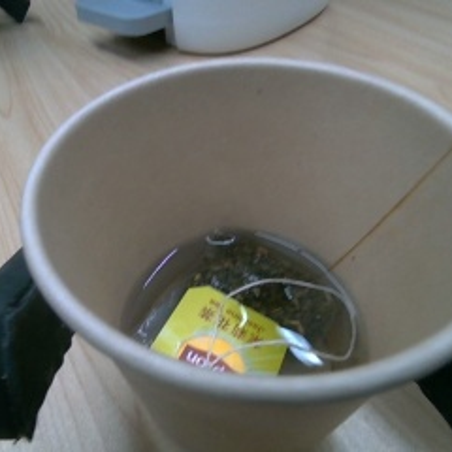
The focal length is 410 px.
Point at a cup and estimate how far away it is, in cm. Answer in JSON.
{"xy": [296, 149], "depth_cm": 9.6}
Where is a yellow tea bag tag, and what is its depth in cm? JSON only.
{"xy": [211, 332], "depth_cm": 9.6}
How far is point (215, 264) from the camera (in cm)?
10.8
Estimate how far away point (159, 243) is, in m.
0.108
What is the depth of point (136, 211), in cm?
9.7
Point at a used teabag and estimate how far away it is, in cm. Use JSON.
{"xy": [240, 300], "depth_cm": 9.9}
